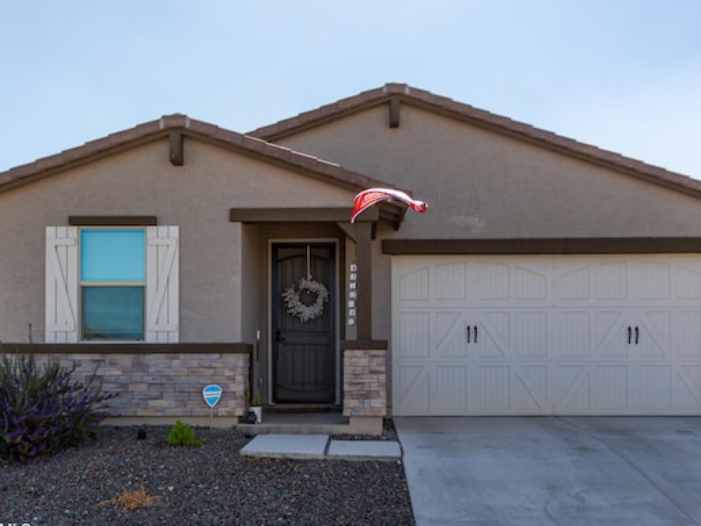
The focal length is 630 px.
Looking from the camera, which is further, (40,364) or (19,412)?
(40,364)

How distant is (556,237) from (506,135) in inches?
66.7

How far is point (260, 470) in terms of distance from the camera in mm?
6365

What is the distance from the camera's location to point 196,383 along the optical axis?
792cm

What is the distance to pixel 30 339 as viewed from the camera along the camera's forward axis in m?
7.90

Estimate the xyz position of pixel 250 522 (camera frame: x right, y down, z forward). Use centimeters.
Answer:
(-81, 211, 518)

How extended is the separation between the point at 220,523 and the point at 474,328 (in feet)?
16.8

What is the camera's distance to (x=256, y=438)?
24.3 ft

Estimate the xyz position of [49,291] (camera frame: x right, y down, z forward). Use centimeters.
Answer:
(-379, 36, 811)

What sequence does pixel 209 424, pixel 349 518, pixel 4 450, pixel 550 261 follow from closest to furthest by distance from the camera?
pixel 349 518, pixel 4 450, pixel 209 424, pixel 550 261

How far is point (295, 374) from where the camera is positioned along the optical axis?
9616 mm

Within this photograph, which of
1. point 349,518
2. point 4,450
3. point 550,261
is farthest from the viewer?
point 550,261

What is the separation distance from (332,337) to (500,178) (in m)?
3.48

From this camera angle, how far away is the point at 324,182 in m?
8.02

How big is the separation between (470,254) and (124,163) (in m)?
4.94

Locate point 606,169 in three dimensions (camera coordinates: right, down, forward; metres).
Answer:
(3.81, -1.40, 9.32)

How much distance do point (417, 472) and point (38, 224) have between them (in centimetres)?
569

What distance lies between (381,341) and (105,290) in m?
3.58

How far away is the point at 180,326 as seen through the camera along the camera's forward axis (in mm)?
8014

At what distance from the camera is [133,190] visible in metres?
8.20

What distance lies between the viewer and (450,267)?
9350 millimetres

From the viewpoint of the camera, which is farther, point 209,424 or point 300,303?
point 300,303
